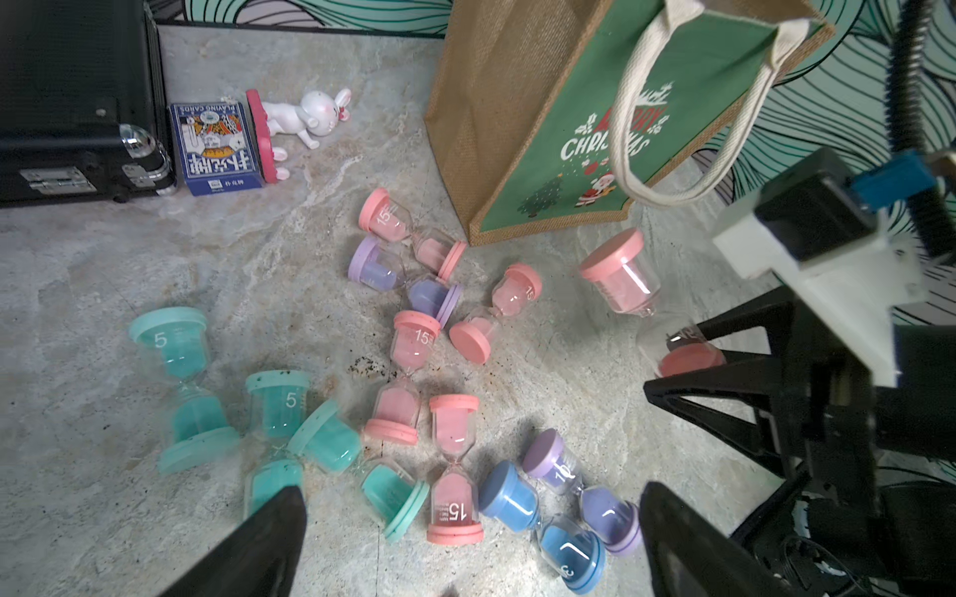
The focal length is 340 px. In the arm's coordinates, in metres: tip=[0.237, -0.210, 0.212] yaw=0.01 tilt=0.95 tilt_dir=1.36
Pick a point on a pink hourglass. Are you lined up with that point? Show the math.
Pink hourglass: at (620, 274)
Going straight down, the gripper lands at: (400, 483)
Offset right in the picture ≈ 0.115 m
Offset up in the picture ≈ 0.114 m
Picture right, in the arm's axes = (cos(yaw), sin(yaw)) = (cos(0.01), sin(0.01)) = (1.000, 0.010)
Picture up, in the arm's axes = (-sin(yaw), cos(yaw)) = (-0.010, 1.000)
Move = offset right × picture right + offset up × picture up = 0.115 × (1.000, 0.010) + 0.114 × (-0.010, 1.000) = (0.114, 0.115) m
Target = tip + move = (0.237, -0.210) + (0.114, 0.115) = (0.351, -0.095) m
Distance to move = √(0.114² + 0.115²) = 0.162 m
Lined up (within 0.02 m)? 0.162 ≥ 0.02, so no
